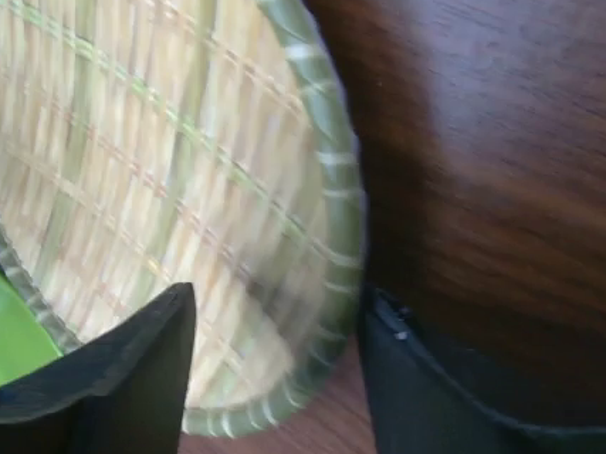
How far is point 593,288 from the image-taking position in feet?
0.388

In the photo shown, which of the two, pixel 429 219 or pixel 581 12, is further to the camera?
pixel 429 219

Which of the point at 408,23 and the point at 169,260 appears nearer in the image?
the point at 408,23

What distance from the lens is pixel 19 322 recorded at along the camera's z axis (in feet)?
0.885

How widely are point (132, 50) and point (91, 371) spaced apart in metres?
0.100

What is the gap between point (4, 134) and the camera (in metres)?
0.204

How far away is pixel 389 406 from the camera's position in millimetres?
107

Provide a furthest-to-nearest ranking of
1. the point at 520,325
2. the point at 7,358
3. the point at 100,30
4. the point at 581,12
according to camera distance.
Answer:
the point at 7,358 > the point at 100,30 > the point at 520,325 > the point at 581,12

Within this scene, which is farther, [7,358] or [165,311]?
[7,358]

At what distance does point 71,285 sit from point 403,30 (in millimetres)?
155

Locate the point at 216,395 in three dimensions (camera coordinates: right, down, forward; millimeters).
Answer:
(-28, 55, 181)

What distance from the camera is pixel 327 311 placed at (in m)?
0.138

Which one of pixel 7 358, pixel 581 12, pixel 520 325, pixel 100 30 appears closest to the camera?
pixel 581 12

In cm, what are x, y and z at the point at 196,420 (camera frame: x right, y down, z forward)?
(-3.6, 6.6, 18.8)

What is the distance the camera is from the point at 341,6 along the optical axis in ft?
0.420

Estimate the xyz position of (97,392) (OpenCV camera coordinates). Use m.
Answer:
(-0.029, 0.023, 0.076)

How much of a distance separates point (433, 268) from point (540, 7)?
6.2cm

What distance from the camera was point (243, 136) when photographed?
144 mm

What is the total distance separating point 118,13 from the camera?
15.1 cm

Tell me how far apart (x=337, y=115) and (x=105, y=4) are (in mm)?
80

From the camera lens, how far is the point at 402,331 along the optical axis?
0.107m

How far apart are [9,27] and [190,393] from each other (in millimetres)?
137

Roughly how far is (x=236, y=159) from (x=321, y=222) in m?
0.030
